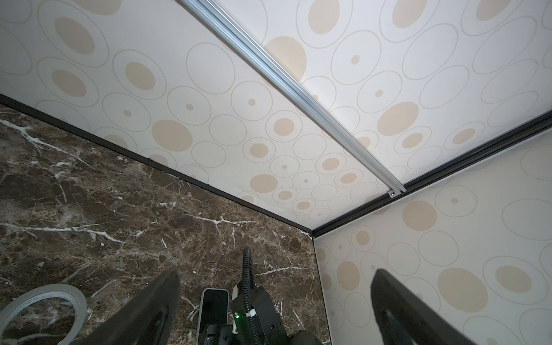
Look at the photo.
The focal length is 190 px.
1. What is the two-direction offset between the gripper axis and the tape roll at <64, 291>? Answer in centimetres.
Left by 33.8 cm, then down by 21.3 cm
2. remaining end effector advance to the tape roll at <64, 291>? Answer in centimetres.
About 13.4 cm
